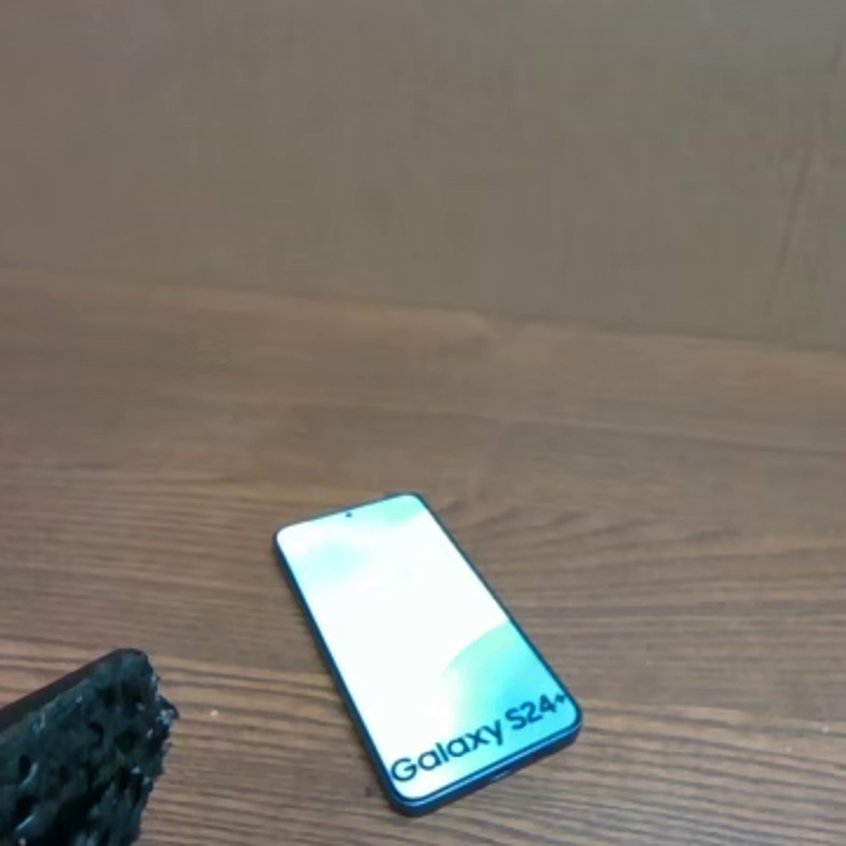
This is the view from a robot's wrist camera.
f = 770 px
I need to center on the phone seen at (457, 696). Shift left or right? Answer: The answer is left.
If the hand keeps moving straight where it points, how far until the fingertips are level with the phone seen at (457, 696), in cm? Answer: That'd be 14.0cm.
